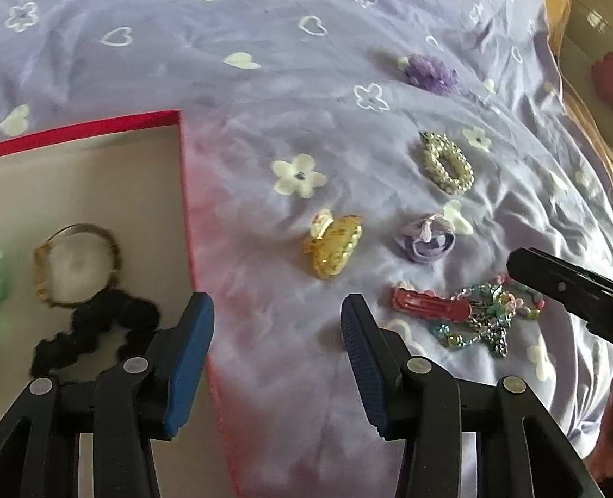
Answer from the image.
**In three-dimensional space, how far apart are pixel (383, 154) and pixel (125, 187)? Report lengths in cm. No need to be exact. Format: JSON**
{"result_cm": 22}

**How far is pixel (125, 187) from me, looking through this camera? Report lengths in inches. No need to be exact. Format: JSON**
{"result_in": 8}

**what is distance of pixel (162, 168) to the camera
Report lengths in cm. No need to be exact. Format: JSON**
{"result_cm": 23}

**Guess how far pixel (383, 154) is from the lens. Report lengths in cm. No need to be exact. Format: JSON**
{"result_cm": 29}

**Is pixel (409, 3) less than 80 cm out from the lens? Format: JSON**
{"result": true}

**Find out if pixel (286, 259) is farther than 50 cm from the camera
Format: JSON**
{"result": false}

